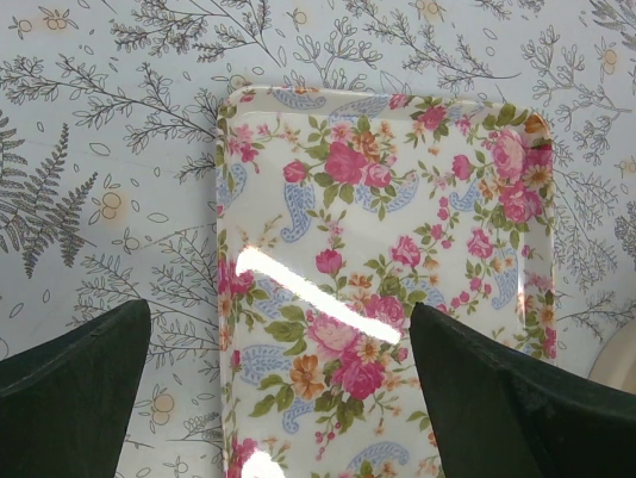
farther of point (x=232, y=418) and point (x=608, y=305) - point (x=608, y=305)
point (x=243, y=303) → point (x=291, y=365) length - 4.4 cm
line length point (x=210, y=355) to point (x=608, y=305) - 28.1 cm
real distance point (x=232, y=418) to point (x=130, y=343) - 13.2 cm
viewer distance to point (x=130, y=343) - 12.8 cm
viewer distance to point (x=562, y=272) - 33.0 cm
point (x=210, y=355) distance from lens - 24.8 cm
